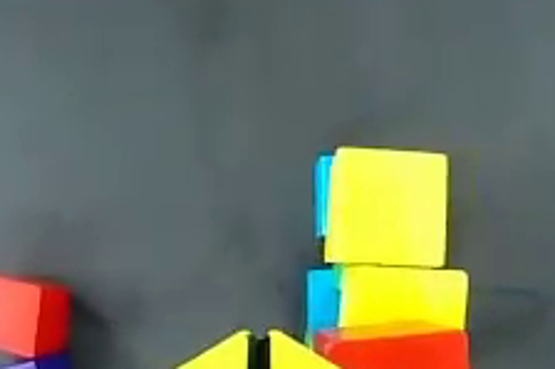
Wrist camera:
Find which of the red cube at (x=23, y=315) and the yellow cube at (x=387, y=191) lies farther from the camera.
red cube

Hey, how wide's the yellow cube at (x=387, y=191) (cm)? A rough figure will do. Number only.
3

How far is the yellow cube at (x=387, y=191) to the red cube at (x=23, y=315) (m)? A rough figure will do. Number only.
0.15

